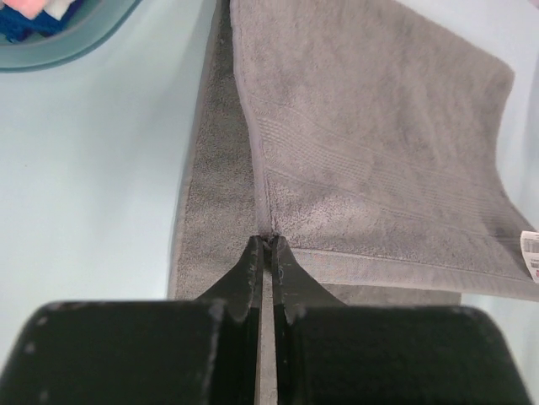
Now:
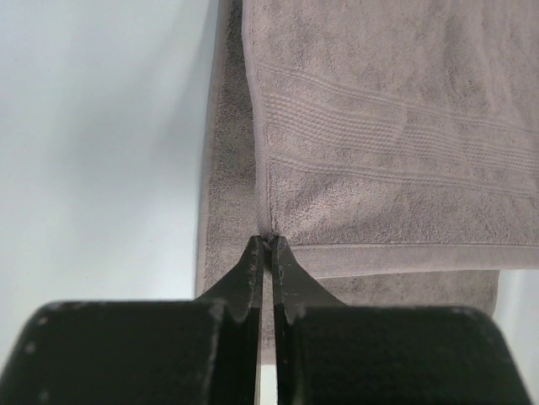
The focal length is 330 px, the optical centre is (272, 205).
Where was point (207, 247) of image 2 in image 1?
hidden
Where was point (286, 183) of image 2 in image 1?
moved
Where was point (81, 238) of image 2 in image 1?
hidden
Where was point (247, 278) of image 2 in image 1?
on the gripper
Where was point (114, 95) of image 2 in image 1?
[101, 193]
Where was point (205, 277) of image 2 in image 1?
hidden
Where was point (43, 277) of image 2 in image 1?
hidden
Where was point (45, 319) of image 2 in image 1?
on the gripper
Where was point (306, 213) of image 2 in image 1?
moved
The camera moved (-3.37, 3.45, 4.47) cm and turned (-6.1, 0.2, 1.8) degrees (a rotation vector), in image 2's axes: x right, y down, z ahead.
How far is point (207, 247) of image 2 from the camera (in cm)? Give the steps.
Match in image 1: hidden, so can't triangulate
Depth: about 22.6 cm
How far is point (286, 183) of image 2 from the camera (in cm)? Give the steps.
Match in image 1: it moved, so can't triangulate
Depth: about 18.4 cm
